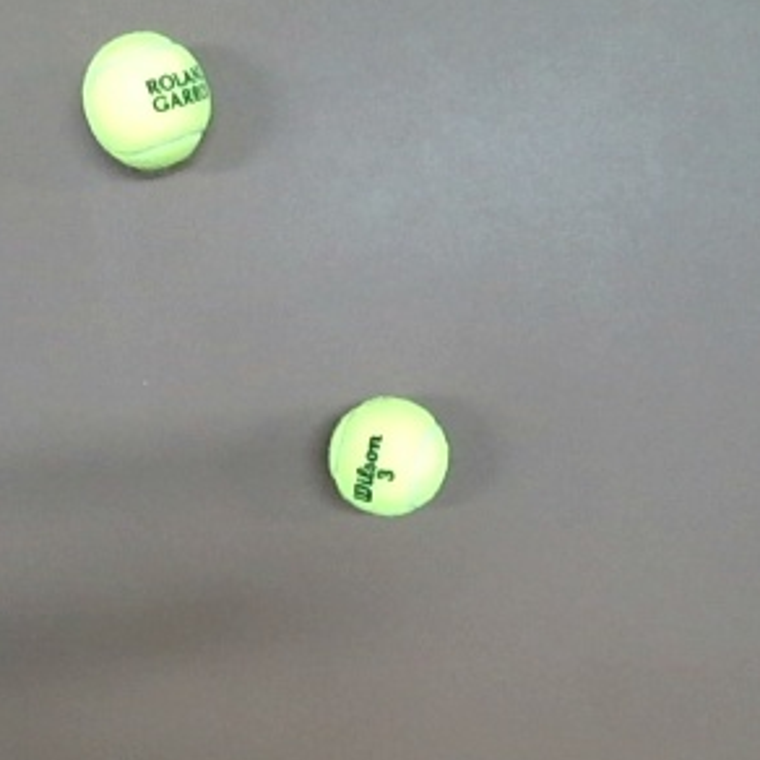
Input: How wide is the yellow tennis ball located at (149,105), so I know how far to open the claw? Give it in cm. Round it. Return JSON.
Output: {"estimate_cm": 7}
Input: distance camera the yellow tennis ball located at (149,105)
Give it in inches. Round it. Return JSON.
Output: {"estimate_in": 21}
